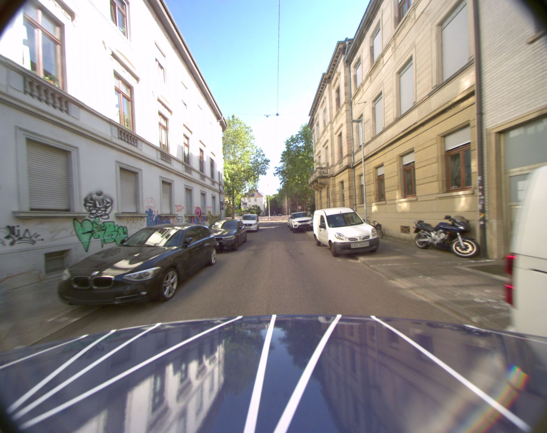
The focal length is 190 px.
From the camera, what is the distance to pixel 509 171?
15.9 ft

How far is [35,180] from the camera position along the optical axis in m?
5.00

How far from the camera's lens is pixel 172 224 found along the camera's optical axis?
11212 mm

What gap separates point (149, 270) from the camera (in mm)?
3483

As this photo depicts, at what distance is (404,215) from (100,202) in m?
12.2

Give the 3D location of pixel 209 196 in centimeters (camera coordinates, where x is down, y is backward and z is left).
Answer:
(-202, -1754, 599)

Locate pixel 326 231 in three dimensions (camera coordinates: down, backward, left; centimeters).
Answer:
(48, -740, -202)

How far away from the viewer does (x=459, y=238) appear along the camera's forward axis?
5.68 metres

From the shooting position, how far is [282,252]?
28.6 feet

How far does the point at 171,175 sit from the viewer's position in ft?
36.9

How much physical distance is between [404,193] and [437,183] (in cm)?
218

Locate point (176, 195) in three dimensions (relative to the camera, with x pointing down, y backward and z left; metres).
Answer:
(-1.44, -11.80, 6.01)

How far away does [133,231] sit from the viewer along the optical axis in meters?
8.19

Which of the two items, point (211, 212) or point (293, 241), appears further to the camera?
point (211, 212)

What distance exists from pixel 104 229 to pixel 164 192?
446cm

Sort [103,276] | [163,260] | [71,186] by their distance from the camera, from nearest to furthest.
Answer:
1. [103,276]
2. [163,260]
3. [71,186]

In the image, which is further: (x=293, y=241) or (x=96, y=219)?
(x=293, y=241)

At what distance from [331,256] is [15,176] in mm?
9288

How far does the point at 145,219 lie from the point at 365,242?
9.21 metres

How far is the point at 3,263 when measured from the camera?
13.9 feet

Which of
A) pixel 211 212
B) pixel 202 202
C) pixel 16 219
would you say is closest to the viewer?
pixel 16 219

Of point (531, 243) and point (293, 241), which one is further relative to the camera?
point (293, 241)

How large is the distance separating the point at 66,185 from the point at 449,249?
462 inches
